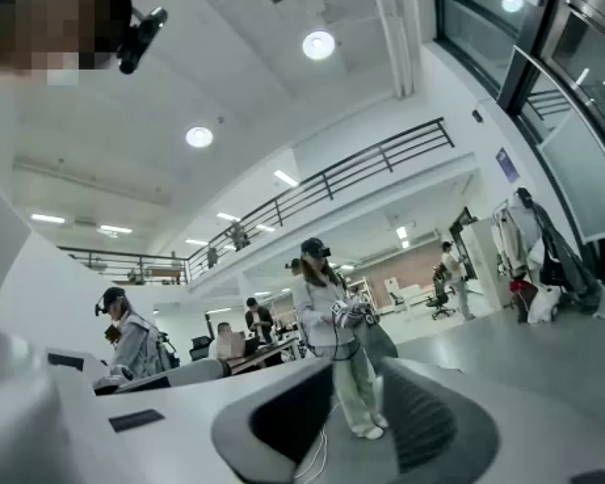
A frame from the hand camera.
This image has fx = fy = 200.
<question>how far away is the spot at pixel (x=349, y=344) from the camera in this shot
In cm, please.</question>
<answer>About 124.4 cm.</answer>
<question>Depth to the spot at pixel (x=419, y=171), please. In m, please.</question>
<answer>About 2.888 m.</answer>
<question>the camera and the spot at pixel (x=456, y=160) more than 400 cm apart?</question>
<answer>No.</answer>
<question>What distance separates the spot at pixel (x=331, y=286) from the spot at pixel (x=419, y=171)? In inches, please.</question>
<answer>About 107.7 in.</answer>
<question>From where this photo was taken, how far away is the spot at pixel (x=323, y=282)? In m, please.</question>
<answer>About 1.437 m.</answer>
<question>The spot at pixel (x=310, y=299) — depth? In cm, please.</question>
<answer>About 137.5 cm.</answer>
